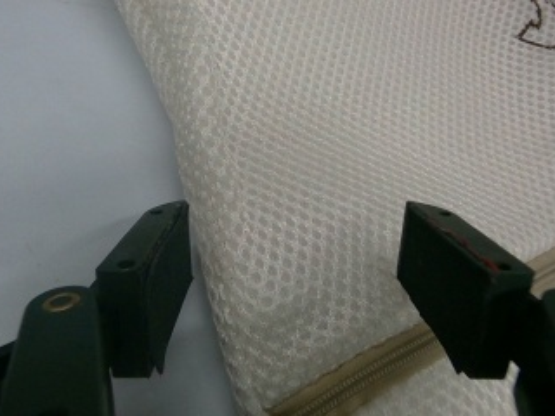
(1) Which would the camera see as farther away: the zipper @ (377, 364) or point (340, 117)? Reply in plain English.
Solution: Point (340, 117) is deeper.
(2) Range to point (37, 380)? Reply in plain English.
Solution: It's about 5.0 cm away.
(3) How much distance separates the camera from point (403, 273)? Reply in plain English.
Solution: 10.3 cm, roughly.
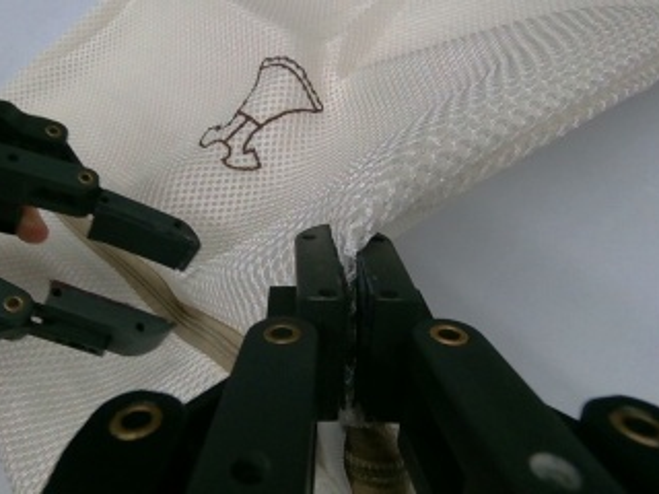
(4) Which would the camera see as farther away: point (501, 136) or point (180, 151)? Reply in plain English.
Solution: Point (180, 151) is deeper.
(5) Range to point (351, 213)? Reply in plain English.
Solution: It's about 12.2 cm away.
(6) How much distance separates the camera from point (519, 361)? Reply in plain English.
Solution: 19.8 cm, roughly.
